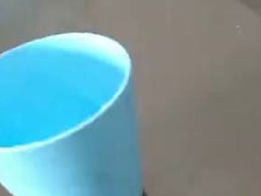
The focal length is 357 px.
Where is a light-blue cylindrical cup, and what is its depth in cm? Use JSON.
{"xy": [65, 143], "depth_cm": 12.1}
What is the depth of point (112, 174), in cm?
14.9
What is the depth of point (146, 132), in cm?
23.4
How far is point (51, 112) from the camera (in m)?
0.183
